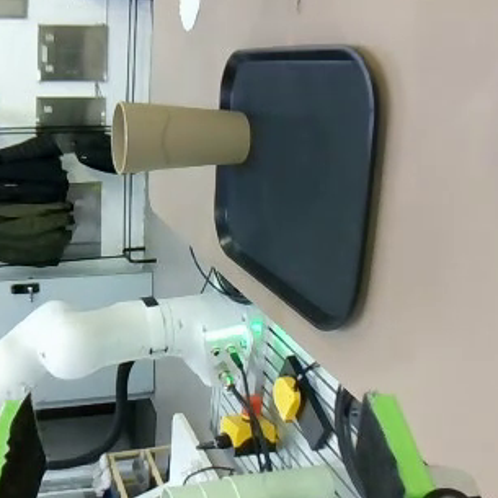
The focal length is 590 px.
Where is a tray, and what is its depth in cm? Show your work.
Pixel: (302, 182)
Opposite edges: (290, 307), (303, 48)
Apparent span = √((303 − 290)² + (307 − 48)²) = 259 px
Physical span ≈ 26.5 cm
Depth = focal length × physical span / apparent span = 590 × 26.5 / 259 = 60.4 cm
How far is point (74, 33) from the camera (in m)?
4.114
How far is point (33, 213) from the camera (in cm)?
405.2
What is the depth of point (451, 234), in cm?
39.3
